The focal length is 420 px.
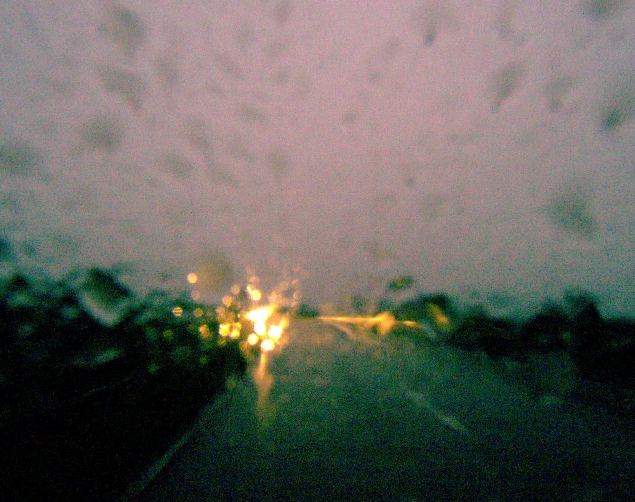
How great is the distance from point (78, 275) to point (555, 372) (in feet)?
178

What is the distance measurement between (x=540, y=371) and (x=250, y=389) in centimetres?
706

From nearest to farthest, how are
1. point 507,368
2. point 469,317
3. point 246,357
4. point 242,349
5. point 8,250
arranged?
point 507,368 → point 246,357 → point 242,349 → point 8,250 → point 469,317

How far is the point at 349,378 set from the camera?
960cm

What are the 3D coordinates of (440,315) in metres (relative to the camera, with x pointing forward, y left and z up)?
(63.85, -18.99, -9.90)

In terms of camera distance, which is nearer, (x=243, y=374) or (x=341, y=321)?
(x=243, y=374)

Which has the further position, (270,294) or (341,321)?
(341,321)

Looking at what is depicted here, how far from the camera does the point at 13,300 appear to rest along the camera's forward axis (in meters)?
39.7

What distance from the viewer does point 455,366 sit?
10.7 meters

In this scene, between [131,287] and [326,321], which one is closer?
[326,321]

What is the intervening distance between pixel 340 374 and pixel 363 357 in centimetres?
401

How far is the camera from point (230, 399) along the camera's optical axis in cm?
792

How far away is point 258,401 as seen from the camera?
24.6ft

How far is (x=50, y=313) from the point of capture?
49.5 m

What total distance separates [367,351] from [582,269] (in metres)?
13.2

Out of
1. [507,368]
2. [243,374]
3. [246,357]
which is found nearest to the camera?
[507,368]

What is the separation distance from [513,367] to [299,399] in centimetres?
617

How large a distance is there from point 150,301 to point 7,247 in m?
19.6

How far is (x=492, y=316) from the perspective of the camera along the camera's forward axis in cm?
7502

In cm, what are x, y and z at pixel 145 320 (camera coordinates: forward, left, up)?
(5462, 2216, -903)

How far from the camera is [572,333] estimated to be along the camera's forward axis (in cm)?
6664

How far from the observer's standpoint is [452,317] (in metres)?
66.1

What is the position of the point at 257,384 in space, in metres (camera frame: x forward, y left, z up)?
(9.43, 1.35, -3.05)
